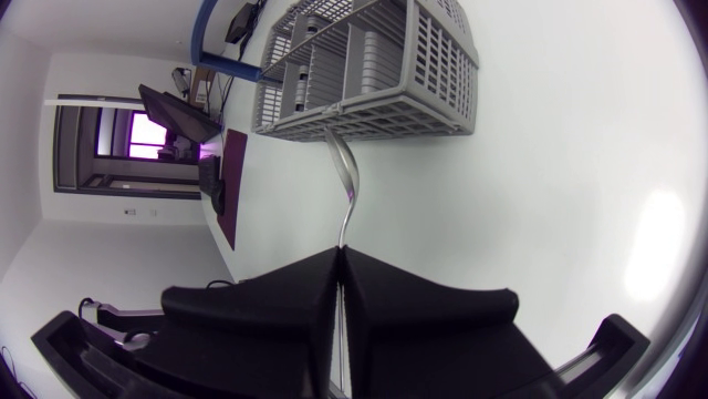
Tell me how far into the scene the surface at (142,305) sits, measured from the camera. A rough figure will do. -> Looks like 142 cm.
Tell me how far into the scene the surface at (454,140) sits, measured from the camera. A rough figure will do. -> Looks like 21 cm.
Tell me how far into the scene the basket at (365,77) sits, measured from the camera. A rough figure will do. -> Looks like 18 cm.
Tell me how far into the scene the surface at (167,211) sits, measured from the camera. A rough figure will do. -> Looks like 236 cm.
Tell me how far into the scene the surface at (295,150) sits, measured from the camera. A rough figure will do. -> Looks like 43 cm.
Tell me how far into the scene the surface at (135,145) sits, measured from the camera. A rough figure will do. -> Looks like 275 cm.
